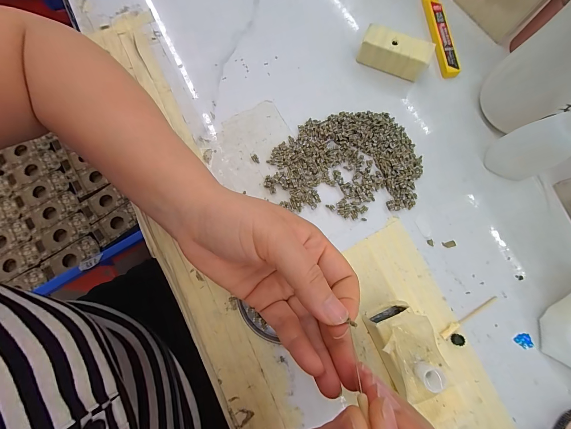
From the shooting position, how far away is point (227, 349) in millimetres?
215

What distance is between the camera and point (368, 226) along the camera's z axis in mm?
240

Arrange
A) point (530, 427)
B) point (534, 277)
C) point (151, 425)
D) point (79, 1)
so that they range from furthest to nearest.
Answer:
point (79, 1), point (151, 425), point (534, 277), point (530, 427)

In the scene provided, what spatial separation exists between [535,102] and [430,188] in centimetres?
10.6

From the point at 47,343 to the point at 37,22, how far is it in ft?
0.782

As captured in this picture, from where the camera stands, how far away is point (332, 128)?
0.254 meters

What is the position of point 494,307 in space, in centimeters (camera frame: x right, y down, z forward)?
(17.6, 7.8, 22.6)

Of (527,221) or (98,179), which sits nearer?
(527,221)

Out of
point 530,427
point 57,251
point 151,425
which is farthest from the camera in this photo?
point 57,251

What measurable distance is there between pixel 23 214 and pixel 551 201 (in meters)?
0.789

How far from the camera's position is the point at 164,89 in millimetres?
270

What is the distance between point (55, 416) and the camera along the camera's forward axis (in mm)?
168

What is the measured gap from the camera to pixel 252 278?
7.14 inches

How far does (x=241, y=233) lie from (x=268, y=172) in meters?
0.118

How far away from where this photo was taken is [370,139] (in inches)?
10.00

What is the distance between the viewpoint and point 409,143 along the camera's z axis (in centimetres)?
25.5

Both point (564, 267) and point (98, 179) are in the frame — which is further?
point (98, 179)

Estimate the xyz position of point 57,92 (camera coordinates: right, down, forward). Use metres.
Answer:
(-0.162, -0.087, 0.191)

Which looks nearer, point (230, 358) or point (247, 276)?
point (247, 276)

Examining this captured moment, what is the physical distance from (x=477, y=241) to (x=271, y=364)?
20.6 cm

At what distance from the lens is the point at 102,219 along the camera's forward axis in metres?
0.514

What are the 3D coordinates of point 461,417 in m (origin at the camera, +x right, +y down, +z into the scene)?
(0.116, 0.134, 0.178)

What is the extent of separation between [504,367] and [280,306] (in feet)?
0.635
